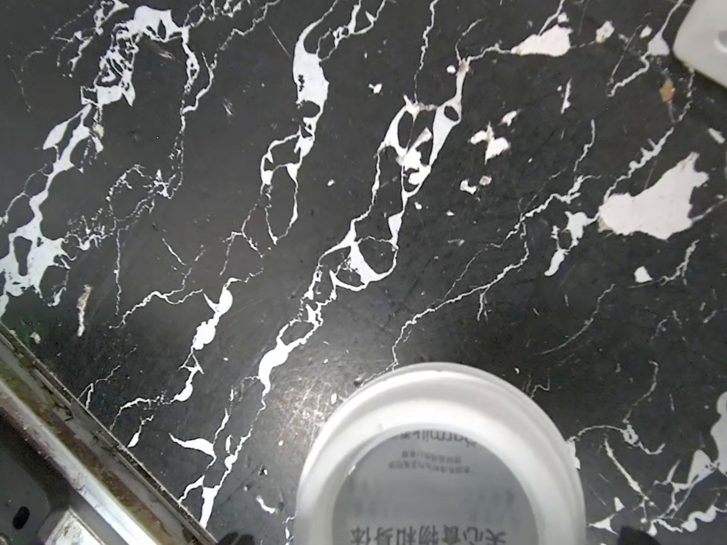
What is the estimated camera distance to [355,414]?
97 millimetres

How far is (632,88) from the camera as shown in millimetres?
154

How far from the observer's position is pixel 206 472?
195 millimetres

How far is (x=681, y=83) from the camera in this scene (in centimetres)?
14.9

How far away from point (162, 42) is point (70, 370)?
5.84 inches

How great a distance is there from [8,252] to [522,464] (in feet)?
0.845

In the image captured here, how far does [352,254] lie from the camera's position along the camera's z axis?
0.601ft

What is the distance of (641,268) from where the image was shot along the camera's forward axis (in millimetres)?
146

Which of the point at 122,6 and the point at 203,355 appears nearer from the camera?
the point at 203,355

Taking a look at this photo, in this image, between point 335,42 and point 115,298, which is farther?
point 115,298

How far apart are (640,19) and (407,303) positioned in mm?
139

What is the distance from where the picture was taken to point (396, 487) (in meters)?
0.100

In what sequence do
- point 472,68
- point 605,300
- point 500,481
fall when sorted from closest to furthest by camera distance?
point 500,481 < point 605,300 < point 472,68

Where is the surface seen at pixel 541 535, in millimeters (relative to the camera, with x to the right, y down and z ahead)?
(38, 53, 80)

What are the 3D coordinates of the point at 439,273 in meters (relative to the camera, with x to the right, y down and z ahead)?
(0.032, 0.001, 0.171)

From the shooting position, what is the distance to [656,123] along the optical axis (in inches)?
5.91

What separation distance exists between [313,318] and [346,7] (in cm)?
12.5
